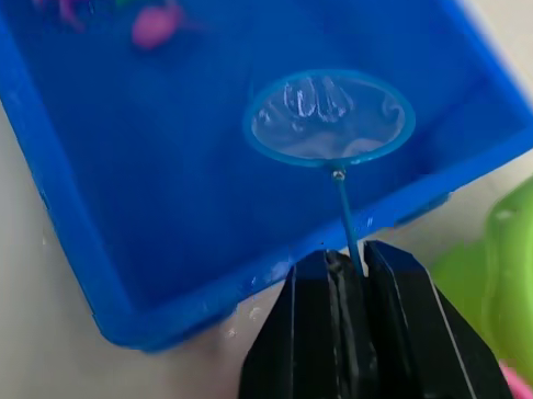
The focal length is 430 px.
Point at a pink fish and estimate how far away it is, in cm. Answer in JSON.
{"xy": [156, 24], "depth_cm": 24.0}
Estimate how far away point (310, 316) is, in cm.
6.5
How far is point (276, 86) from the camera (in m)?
0.204
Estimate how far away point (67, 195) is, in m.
0.156
